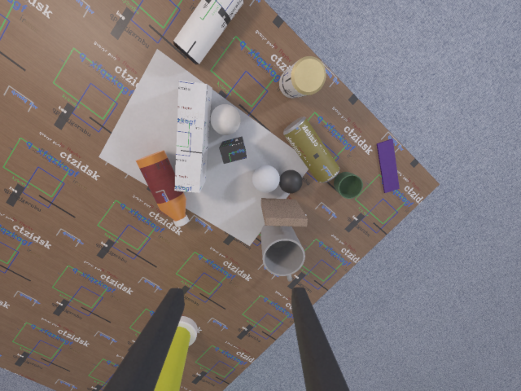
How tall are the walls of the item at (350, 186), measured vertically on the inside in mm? 31 mm.
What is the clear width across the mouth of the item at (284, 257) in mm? 77 mm.
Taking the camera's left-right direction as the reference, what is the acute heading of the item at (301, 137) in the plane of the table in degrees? 52 degrees.
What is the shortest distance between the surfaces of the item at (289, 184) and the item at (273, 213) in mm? 22 mm.
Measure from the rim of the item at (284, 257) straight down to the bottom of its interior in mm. 101 mm.
